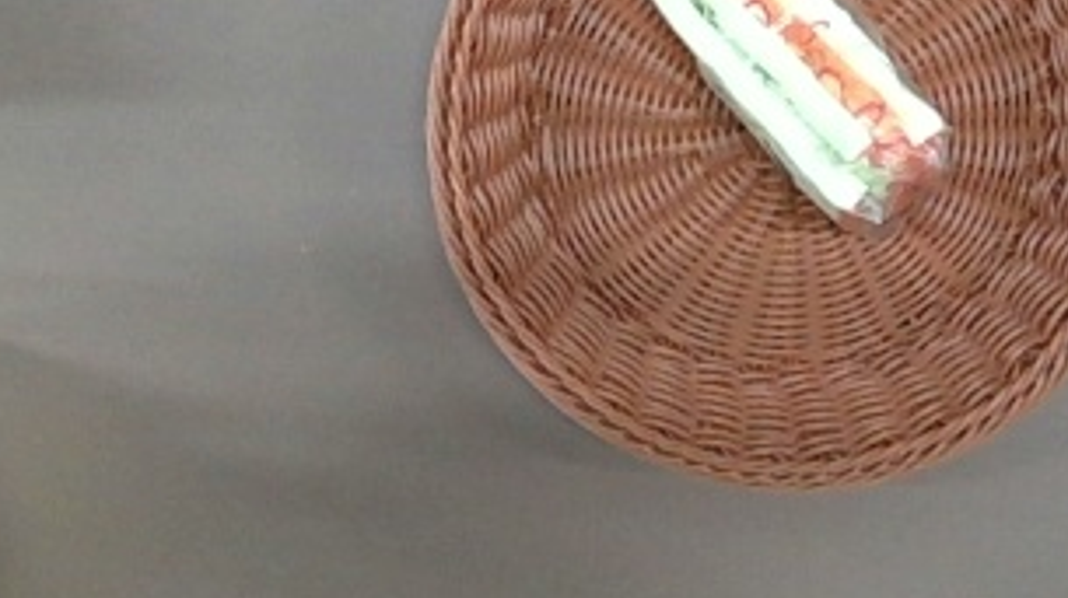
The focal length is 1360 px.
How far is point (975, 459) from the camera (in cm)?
61.2
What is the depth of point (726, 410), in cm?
57.9
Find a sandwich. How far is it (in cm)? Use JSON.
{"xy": [789, 57], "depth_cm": 48.4}
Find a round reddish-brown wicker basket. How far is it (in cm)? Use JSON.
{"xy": [569, 222], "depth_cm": 58.5}
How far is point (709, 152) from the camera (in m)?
0.58
